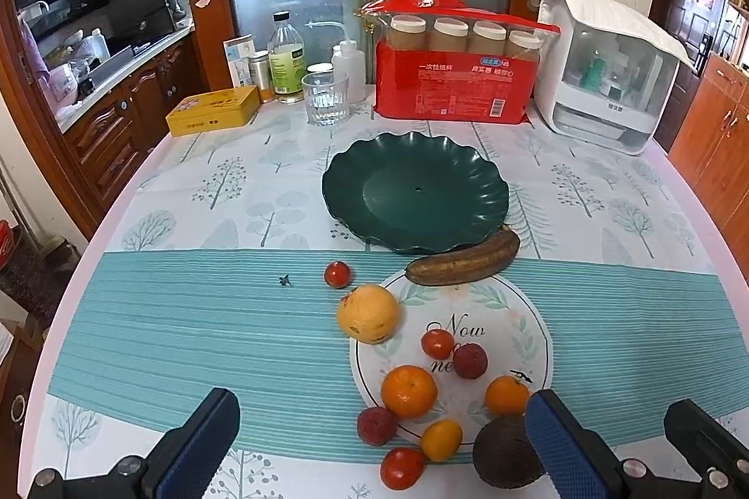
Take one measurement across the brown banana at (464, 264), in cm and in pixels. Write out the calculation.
Real size ≈ 3.5 cm
Edge pixels: (459, 249), (471, 281)
Apparent size = √((471 − 459)² + (281 − 249)²) = 34 px
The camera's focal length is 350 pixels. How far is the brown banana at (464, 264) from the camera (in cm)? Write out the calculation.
Distance = focal length × real size ÷ apparent size = 350 × 3.5 ÷ 34 = 36.0 cm
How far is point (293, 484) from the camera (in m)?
0.26
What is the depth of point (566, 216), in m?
0.44
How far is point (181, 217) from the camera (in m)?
0.44
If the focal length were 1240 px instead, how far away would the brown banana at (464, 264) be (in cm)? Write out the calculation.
Distance = focal length × real size ÷ apparent size = 1240 × 3.5 ÷ 34 = 127.6 cm
